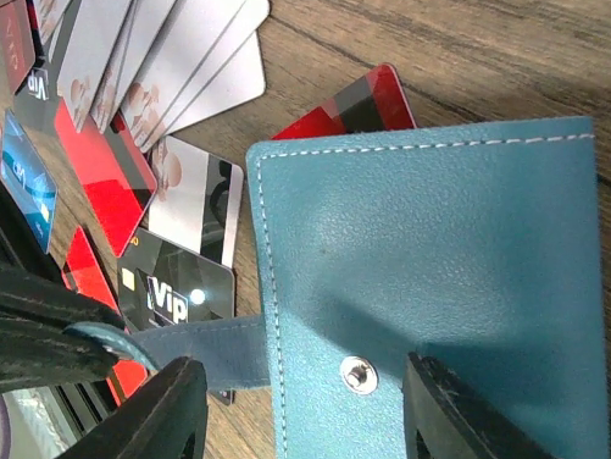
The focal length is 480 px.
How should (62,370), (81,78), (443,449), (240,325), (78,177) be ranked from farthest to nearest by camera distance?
(78,177), (81,78), (240,325), (62,370), (443,449)

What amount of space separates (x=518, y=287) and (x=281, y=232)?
0.051 metres

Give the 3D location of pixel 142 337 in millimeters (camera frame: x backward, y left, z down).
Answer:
(-123, 42, 28)

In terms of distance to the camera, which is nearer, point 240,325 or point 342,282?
point 342,282

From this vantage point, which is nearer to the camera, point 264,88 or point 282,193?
point 282,193

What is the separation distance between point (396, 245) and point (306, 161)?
26 millimetres

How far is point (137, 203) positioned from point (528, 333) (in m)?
0.162

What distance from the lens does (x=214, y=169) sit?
16.0cm

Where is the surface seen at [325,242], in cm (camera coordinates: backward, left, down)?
(-10.2, -0.4, 0.3)

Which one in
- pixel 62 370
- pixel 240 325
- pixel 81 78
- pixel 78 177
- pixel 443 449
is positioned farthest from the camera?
pixel 78 177

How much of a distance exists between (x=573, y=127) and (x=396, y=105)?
0.042 meters

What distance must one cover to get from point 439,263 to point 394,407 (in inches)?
1.34

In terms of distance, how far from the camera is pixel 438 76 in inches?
4.00

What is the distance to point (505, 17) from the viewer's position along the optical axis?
90 mm

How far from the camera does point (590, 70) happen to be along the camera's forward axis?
8.3 cm

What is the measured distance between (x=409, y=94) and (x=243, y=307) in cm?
9.1

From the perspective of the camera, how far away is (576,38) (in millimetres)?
83

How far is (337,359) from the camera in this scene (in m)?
0.106

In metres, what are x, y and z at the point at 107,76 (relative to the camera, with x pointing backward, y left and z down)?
(-0.189, 0.080, -0.062)

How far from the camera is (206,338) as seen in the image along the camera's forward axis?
0.124 m

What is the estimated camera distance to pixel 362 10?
11.1 cm

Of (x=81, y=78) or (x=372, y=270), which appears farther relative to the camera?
(x=81, y=78)

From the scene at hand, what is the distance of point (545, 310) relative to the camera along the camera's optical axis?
8.0 cm
